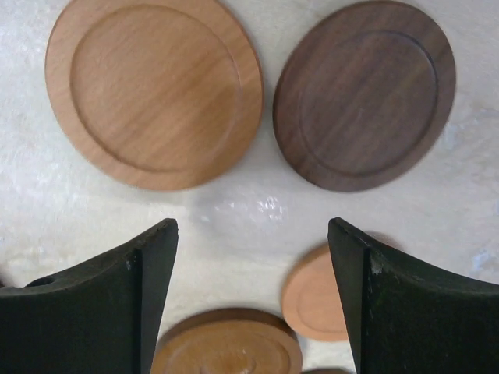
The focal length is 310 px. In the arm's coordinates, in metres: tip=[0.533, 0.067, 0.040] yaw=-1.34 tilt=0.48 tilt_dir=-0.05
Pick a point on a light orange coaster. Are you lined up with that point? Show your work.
Light orange coaster: pixel (154, 85)
Where the gripper would land: (247, 205)
Gap right in the image: about -0.039 m
Gap up in the image: about 0.064 m
Image right, in the arm's axes = (cos(yaw), sin(yaw)) = (cos(-1.34), sin(-1.34)) = (0.229, -0.973)
Image up, in the arm's axes = (-sin(yaw), cos(yaw)) = (0.973, 0.229)
Move = gap right * image right + gap up * image up = -0.039 * (0.229, -0.973) + 0.064 * (0.973, 0.229) = (0.053, 0.053) m
Target = tip + move = (0.533, 0.067) + (0.053, 0.053) = (0.586, 0.120) m
Length of the move = sqrt(0.053^2 + 0.053^2) = 0.075 m
Lined up (within 0.02 m)? 0.075 >= 0.02, so no
